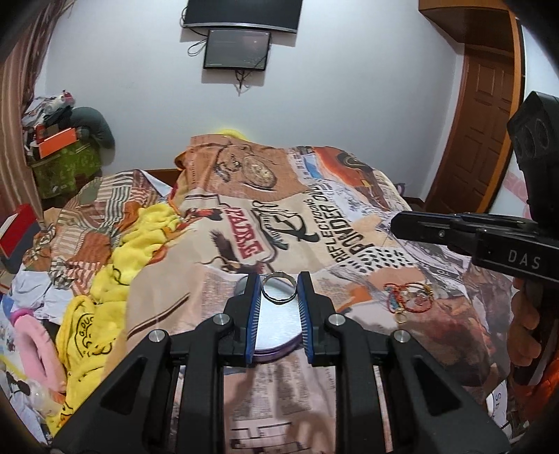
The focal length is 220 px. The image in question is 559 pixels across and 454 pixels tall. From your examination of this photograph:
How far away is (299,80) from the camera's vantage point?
1214 mm

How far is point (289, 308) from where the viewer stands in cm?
23.2

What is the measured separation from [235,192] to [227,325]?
52.6 centimetres

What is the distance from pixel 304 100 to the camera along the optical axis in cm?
131.0

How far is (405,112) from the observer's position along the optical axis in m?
1.452

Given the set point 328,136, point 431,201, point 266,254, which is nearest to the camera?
point 266,254

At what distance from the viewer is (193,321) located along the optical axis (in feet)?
0.706

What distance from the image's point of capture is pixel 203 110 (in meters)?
1.223

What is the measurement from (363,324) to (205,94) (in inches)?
58.12

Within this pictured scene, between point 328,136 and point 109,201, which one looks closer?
point 109,201

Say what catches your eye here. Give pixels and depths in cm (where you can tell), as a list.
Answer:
- wooden door (481, 122)
- round silver tin lid (278, 327): 21.2 cm
- yellow fleece blanket (105, 279): 34.1 cm
- printed bedspread (210, 290): 25.1 cm
- plain silver ring (278, 288)
- gold ring (401, 317)

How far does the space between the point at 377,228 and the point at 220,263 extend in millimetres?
282

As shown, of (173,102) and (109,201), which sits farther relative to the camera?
(173,102)

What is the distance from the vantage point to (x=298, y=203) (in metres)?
0.487

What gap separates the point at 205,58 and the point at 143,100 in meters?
0.516

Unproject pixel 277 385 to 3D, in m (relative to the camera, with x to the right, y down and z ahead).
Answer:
(-0.003, 0.157, 0.168)

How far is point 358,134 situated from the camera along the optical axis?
153.2 cm

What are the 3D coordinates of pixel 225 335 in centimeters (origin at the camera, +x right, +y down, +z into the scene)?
(-2.1, 4.2, 7.2)
